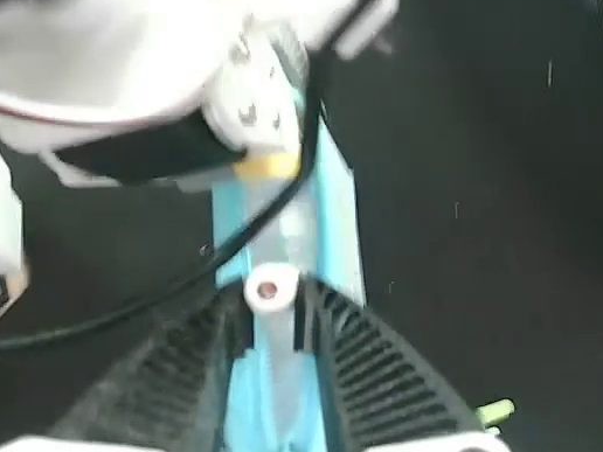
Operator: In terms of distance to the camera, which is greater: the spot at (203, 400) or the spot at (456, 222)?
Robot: Of the spot at (203, 400) and the spot at (456, 222), the one with the larger depth is the spot at (456, 222).
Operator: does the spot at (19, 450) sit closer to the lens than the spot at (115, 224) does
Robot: yes
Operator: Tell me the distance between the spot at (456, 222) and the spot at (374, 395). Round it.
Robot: As the crow flies, the spot at (456, 222) to the spot at (374, 395) is 32 cm.
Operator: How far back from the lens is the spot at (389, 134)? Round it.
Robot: The spot at (389, 134) appears at a camera distance of 40 cm.
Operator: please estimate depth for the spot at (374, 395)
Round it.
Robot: The range from the camera to the spot at (374, 395) is 9 cm.
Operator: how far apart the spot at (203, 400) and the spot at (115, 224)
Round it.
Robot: Going straight from the spot at (203, 400) to the spot at (115, 224) covers 25 cm.
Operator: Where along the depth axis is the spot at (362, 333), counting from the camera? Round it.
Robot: From the viewpoint of this photo, the spot at (362, 333) is 11 cm away.
